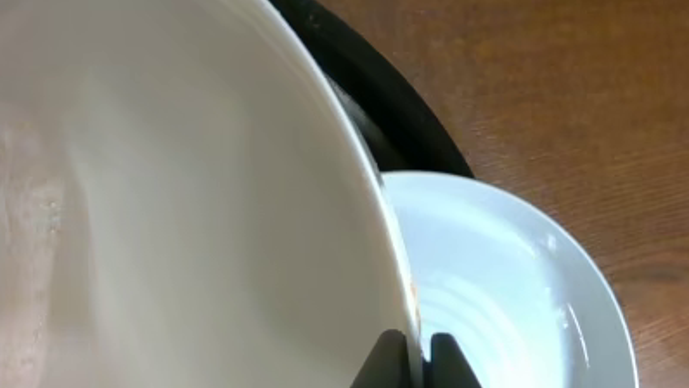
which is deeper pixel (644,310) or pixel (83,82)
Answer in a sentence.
Out of pixel (644,310) and pixel (83,82), the one further from the camera is pixel (644,310).
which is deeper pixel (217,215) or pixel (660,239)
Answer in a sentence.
Out of pixel (217,215) and pixel (660,239), the one further from the camera is pixel (660,239).
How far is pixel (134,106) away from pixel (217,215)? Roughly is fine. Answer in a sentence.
Pixel (217,215) lies at a distance from pixel (134,106) of about 3 cm.
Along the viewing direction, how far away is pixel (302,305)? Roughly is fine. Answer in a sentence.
The distance from the camera to pixel (302,305) comes out to 12 cm.
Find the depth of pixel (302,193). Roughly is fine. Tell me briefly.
The range from the camera to pixel (302,193) is 12 cm.
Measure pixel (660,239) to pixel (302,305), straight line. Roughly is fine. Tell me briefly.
The distance from pixel (660,239) to pixel (302,305) is 24 cm.
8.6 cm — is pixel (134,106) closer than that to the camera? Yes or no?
no
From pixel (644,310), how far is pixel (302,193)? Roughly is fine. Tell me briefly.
From pixel (644,310) to pixel (302,193) it is 24 cm.
